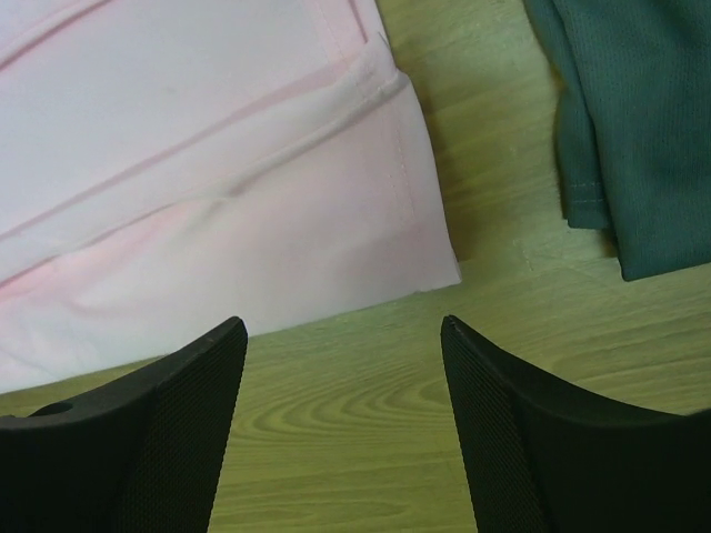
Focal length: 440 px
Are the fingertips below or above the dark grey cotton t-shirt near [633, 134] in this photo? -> The fingertips appear below the dark grey cotton t-shirt near [633, 134] in the photo.
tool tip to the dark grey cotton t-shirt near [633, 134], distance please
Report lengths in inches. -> About 4.7 inches straight-line.
